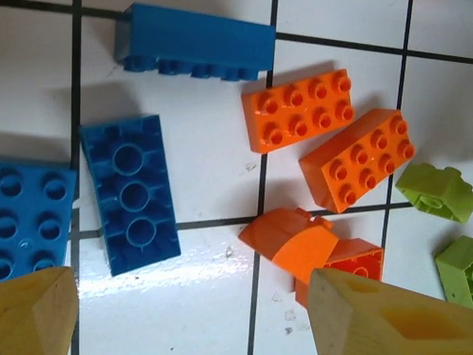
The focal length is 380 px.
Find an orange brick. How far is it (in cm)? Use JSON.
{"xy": [288, 113], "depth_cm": 19.7}
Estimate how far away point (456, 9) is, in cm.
24.7
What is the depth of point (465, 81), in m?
0.261
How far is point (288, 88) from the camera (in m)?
0.195
